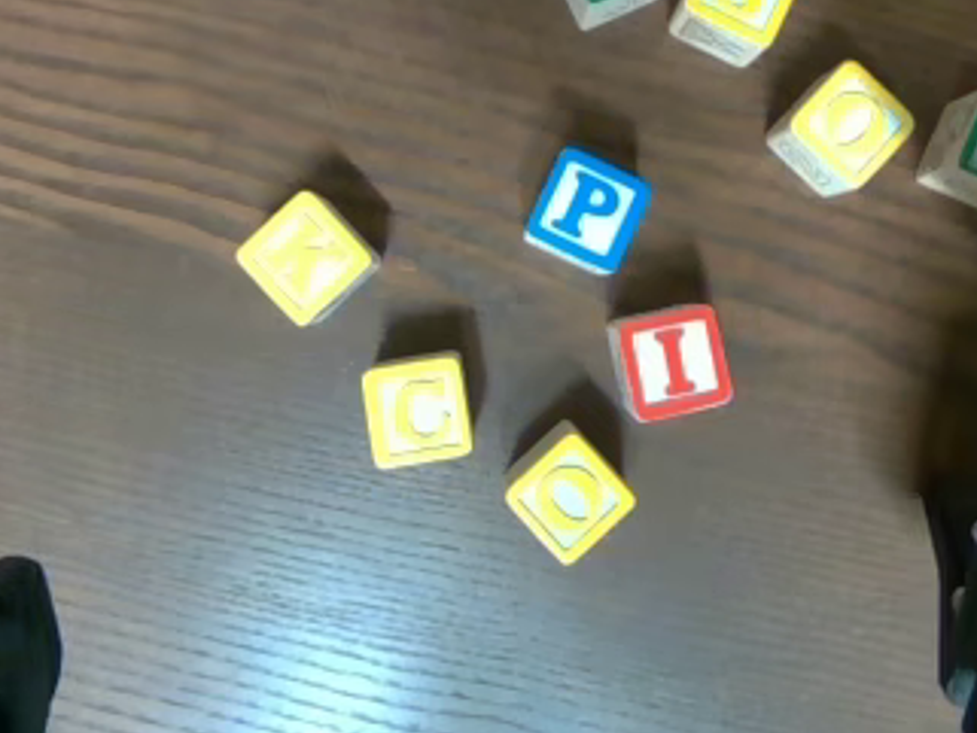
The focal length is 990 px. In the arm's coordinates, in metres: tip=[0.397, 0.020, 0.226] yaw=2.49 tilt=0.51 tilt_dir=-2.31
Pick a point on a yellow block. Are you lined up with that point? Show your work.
Yellow block: at (412, 390)
Where the gripper would land: (482, 407)
Offset right in the image: about -0.021 m
Offset up in the image: about 0.008 m
Image right, in the arm's axes = (cos(yaw), sin(yaw)) = (cos(2.49), sin(2.49)) = (-0.795, 0.606)
Image up, in the arm's axes = (-sin(yaw), cos(yaw)) = (-0.606, -0.795)
Move = offset right * image right + offset up * image up = -0.021 * (-0.795, 0.606) + 0.008 * (-0.606, -0.795) = (0.012, -0.019) m
New position = tip + move = (0.397, 0.020) + (0.012, -0.019) = (0.409, 0.001) m
Distance to move = sqrt(0.012^2 + (-0.019)^2) = 0.022 m
Lined up (within 0.02 m)? 0.022 >= 0.02, so no
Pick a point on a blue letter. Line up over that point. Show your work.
Blue letter: at (595, 196)
Where the gripper would land: (482, 407)
Offset right in the image: about 0.033 m
Offset up in the image: about 0.067 m
Image right, in the arm's axes = (cos(yaw), sin(yaw)) = (cos(2.49), sin(2.49)) = (-0.795, 0.606)
Image up, in the arm's axes = (-sin(yaw), cos(yaw)) = (-0.606, -0.795)
Move = offset right * image right + offset up * image up = 0.033 * (-0.795, 0.606) + 0.067 * (-0.606, -0.795) = (-0.067, -0.033) m
New position = tip + move = (0.397, 0.020) + (-0.067, -0.033) = (0.330, -0.013) m
Distance to move = sqrt((-0.067)^2 + (-0.033)^2) = 0.075 m
Lined up before the move (within 0.02 m)? 0.075 >= 0.02, so no
